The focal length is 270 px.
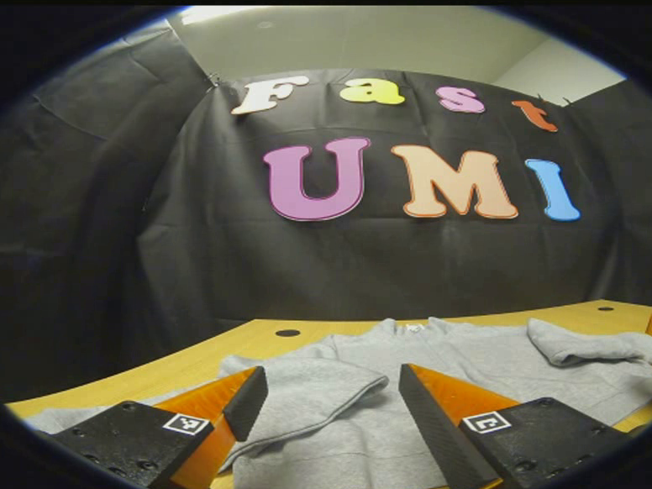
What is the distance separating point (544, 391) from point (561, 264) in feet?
2.07

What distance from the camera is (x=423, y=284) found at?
2.157ft

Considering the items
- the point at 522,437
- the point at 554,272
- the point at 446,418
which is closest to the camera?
the point at 522,437

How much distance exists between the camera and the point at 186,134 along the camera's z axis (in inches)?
30.23

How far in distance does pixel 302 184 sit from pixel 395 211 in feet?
0.85

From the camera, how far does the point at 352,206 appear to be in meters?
0.69

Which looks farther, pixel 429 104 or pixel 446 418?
pixel 429 104

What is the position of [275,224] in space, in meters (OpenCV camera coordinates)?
(-0.136, -0.061, 0.710)

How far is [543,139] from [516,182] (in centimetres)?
26.2

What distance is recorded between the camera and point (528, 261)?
608 millimetres

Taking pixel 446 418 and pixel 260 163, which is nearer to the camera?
pixel 446 418

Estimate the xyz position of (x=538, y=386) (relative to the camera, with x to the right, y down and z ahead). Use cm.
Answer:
(22.9, 16.5, 17.9)

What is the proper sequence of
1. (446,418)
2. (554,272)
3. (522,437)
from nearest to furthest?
(522,437) → (446,418) → (554,272)

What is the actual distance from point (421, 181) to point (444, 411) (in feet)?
2.29

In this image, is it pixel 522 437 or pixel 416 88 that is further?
pixel 416 88

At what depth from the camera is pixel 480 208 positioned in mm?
653

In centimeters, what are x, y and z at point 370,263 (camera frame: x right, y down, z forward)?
(11.4, 5.4, 67.4)

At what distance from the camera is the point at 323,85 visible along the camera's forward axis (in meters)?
0.77

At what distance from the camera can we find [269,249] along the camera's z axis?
0.70m

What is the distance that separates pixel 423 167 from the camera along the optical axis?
2.260ft

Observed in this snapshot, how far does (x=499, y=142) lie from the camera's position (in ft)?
2.20

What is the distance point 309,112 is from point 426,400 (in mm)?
865

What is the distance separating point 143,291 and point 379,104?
1.00m
